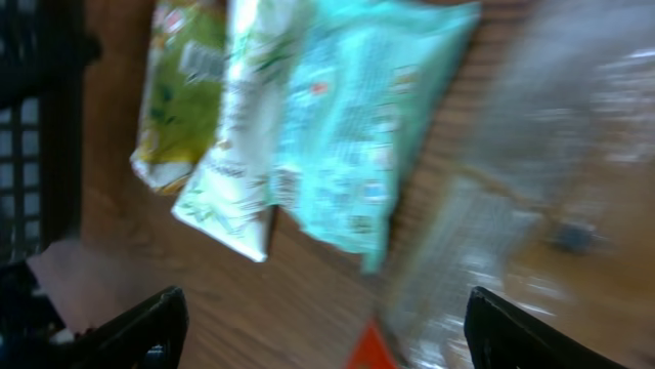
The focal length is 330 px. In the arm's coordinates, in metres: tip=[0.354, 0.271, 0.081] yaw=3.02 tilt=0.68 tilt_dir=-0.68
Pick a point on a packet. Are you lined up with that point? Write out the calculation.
Packet: at (385, 46)
Going straight down, the gripper lands at: (424, 239)
Offset right in the image ≈ -0.011 m
Offset up in the image ≈ 0.089 m
Image right, in the arm's axes = (cos(yaw), sin(yaw)) = (cos(3.02), sin(3.02)) = (-0.993, 0.121)
Image up, in the arm's axes = (-sin(yaw), cos(yaw)) = (-0.121, -0.993)
Move = offset right × image right + offset up × image up = -0.011 × (-0.993, 0.121) + 0.089 × (-0.121, -0.993) = (0.000, -0.090) m
New position = tip + move = (0.354, 0.271) + (0.000, -0.090) = (0.354, 0.181) m
Length of the move = √(0.000² + (-0.090)²) = 0.090 m
Lined up (within 0.02 m)? 0.090 ≥ 0.02, so no
